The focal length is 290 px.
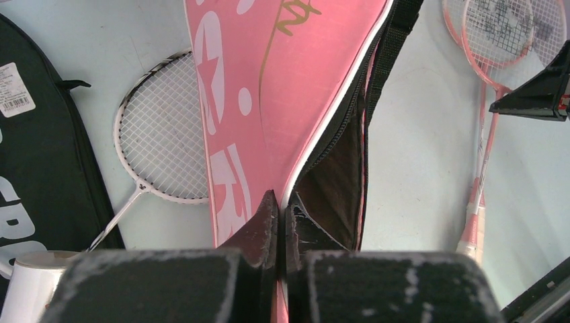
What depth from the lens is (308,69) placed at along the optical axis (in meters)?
0.14

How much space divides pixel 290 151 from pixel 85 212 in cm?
33.7

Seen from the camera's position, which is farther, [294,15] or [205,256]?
[294,15]

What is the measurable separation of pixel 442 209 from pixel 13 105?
0.60m

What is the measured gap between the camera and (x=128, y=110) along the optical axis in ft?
1.26

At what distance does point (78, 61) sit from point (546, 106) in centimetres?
64.0

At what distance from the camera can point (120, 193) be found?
366mm

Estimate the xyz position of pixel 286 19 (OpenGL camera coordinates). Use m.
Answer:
(0.000, 0.074, -0.150)

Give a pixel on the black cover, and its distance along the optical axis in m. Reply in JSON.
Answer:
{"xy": [40, 155], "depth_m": 0.343}

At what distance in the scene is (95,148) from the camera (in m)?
0.37

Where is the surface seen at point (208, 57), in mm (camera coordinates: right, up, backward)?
(-59, 80, -219)

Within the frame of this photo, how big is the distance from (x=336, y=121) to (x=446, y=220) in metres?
0.41

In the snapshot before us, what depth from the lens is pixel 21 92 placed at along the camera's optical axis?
1.131 feet

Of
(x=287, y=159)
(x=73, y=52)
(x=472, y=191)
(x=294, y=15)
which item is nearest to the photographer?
(x=287, y=159)

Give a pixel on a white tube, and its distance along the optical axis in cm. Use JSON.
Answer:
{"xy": [31, 283], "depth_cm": 26.1}

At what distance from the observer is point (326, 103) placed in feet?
0.42

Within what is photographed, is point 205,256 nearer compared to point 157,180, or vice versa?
point 205,256

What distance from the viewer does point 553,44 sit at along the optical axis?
561 mm

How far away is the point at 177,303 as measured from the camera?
3.1 cm

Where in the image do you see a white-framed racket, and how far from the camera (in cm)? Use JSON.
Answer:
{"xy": [164, 132], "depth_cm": 38.9}
